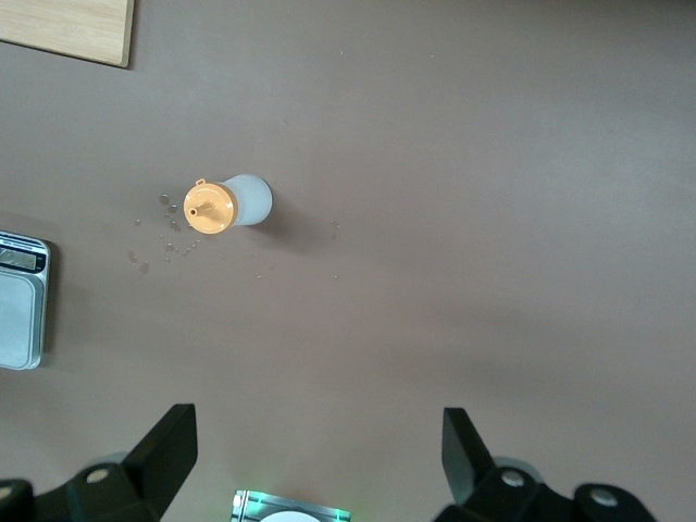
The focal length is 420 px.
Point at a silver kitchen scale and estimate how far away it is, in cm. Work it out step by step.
Location: (25, 256)
Edge pixels: (25, 236), (25, 369)
Size in pixels = 369 - 236 = 133 px
Physical size ≈ 19.7 cm
Distance from the camera = focal length · physical size / size in pixels = 420 · 19.7 / 133 = 62.2 cm
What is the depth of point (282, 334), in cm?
63.6
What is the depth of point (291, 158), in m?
0.581
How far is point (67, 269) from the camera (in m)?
0.622
